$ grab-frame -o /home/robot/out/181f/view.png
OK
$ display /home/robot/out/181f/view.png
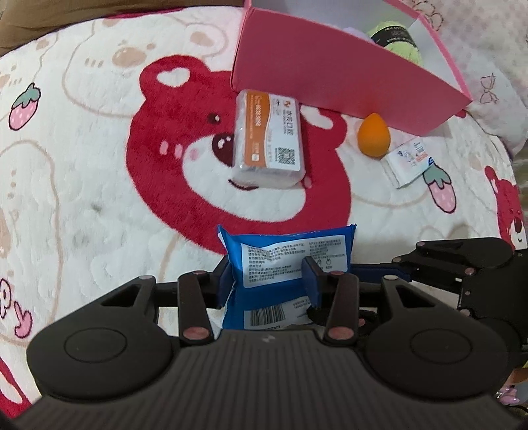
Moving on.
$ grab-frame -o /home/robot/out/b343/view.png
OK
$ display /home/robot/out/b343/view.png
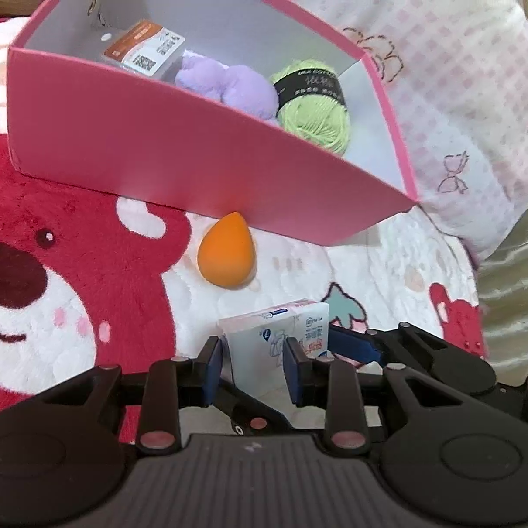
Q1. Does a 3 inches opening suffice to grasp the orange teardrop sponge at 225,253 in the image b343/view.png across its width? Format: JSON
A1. {"result": true}

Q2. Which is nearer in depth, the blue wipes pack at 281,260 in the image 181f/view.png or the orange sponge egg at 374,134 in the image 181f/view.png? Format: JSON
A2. {"result": "blue wipes pack"}

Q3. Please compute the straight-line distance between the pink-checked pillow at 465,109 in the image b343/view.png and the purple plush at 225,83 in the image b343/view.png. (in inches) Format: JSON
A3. {"result_in": 13.1}

